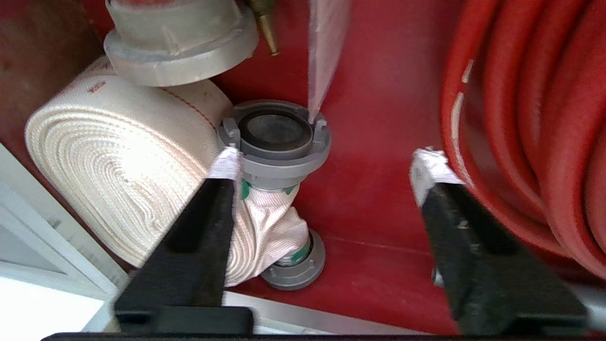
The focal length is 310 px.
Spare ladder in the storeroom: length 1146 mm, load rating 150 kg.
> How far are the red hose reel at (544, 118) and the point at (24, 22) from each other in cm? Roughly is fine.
41 centimetres
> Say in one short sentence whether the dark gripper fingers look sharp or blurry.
The gripper fingers look blurry and blocky.
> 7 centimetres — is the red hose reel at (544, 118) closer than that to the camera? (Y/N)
N
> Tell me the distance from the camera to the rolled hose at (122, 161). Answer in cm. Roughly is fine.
26 centimetres
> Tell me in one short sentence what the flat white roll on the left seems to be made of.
It seems to be made of woven fabric.
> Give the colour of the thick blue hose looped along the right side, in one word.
Red
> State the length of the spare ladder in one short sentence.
The spare ladder is 1146 mm long.
